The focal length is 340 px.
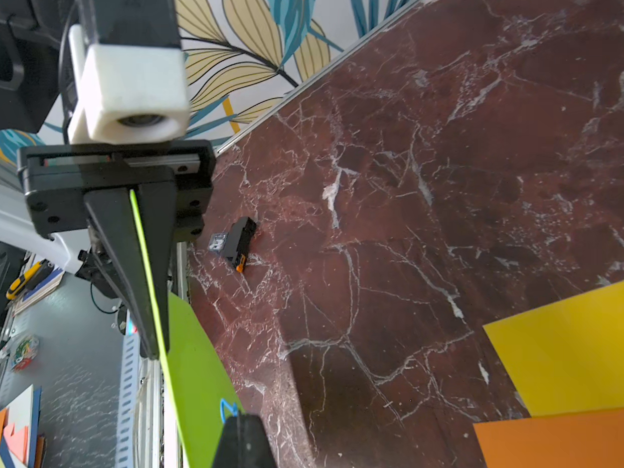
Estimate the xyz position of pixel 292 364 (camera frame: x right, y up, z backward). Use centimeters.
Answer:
(-2.4, -13.4, -37.4)

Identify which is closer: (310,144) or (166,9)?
(166,9)

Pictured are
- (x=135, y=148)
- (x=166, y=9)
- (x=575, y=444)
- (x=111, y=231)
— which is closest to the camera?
(x=166, y=9)

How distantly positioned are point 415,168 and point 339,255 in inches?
5.03

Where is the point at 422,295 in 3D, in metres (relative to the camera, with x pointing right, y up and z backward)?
(0.101, -0.056, -0.355)

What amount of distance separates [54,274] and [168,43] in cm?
82.2

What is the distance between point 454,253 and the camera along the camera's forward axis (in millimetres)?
363

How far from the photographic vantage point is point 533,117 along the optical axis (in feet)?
1.30

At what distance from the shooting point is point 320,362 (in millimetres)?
362

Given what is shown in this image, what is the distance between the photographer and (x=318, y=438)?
328 mm

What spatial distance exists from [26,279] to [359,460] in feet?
2.72

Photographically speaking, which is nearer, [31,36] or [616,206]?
[31,36]

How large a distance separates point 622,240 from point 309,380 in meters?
0.28

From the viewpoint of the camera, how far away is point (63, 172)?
0.14 meters

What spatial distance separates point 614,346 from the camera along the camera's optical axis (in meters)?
0.29

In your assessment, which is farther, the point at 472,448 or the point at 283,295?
the point at 283,295

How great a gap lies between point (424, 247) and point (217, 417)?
0.925 ft

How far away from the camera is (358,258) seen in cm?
40.3

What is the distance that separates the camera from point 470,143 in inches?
16.20

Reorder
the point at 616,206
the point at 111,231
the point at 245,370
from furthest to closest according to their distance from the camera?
1. the point at 245,370
2. the point at 616,206
3. the point at 111,231

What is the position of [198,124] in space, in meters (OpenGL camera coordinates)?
(-0.237, 0.212, -0.671)

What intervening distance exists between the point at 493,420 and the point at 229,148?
1.720ft

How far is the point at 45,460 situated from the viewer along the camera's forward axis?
1.462 ft
